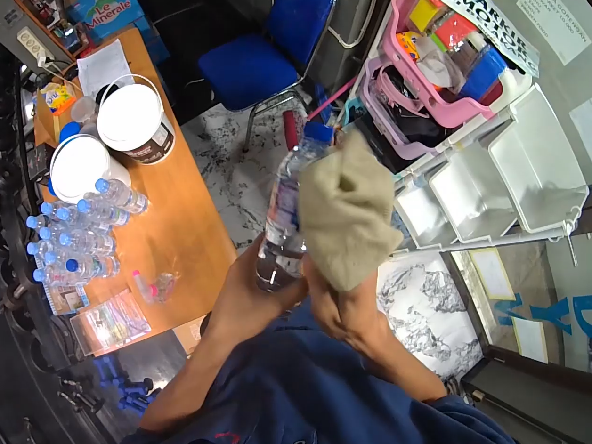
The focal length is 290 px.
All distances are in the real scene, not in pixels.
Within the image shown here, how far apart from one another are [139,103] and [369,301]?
0.746 meters

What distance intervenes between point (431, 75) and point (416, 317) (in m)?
1.531

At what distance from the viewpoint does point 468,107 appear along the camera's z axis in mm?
578

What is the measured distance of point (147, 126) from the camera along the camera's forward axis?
67.7cm

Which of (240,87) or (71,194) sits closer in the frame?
(71,194)

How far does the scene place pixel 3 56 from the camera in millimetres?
715

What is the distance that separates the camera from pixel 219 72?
1.225 metres

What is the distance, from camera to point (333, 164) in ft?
0.754

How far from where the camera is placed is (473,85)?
0.528m

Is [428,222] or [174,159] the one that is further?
[428,222]

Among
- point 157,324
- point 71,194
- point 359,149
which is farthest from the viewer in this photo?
point 157,324

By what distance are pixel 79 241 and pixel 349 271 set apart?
742mm

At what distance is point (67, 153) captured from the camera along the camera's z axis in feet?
2.044

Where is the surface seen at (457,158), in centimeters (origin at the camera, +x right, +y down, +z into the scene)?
(63.8, -23.6, 98.7)

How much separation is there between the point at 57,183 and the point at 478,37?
3.702ft

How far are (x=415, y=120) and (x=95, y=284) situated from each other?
1227 mm

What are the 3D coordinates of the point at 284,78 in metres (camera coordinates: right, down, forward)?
(-0.038, -0.710, 1.324)

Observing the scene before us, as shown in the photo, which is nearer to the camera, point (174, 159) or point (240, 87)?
point (174, 159)

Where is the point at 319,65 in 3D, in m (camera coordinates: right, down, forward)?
(0.164, -0.894, 1.502)

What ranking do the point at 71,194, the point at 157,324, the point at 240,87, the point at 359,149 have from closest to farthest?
the point at 359,149 → the point at 71,194 → the point at 157,324 → the point at 240,87

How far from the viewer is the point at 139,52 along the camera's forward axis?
922mm

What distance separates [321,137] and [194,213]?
620mm

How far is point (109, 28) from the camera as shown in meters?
1.184
